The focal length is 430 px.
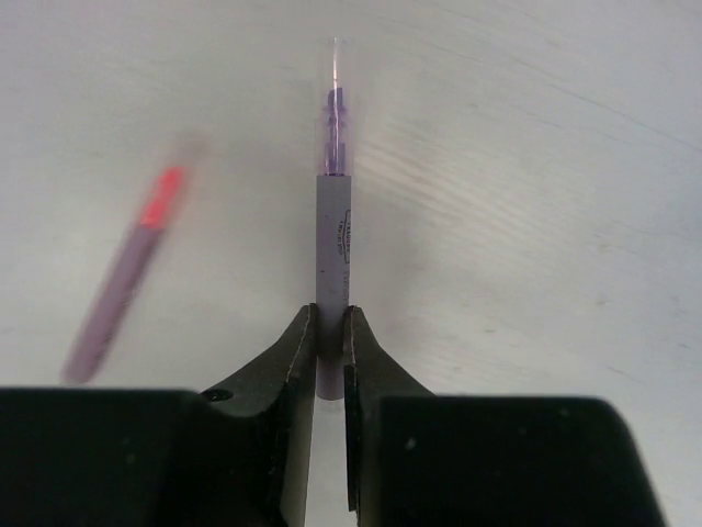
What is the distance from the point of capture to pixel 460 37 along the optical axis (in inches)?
6.40

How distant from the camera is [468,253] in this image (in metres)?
0.17

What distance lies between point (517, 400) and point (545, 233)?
6.13 inches

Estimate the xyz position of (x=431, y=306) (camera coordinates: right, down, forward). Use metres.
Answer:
(0.033, 0.015, 0.179)

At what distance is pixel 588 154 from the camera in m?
0.17

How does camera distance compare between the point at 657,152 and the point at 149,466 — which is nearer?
the point at 149,466

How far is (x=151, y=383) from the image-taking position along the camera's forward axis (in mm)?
186

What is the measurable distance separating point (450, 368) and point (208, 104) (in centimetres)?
14.6

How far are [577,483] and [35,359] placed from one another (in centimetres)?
22.0

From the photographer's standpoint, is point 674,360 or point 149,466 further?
point 674,360

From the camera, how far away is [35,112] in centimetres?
17.0

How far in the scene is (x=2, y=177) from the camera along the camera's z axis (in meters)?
0.17

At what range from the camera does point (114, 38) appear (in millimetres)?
165

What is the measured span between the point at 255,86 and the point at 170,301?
0.09 m

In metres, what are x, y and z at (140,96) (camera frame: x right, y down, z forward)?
(-0.083, -0.069, 0.168)

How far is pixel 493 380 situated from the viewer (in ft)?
0.60

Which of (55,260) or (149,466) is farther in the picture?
(55,260)

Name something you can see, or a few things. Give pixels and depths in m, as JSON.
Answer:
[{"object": "table", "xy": [527, 165], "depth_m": 0.169}, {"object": "loose marker", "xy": [124, 276], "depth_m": 0.179}, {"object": "grey marker", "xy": [331, 235], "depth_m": 0.135}]
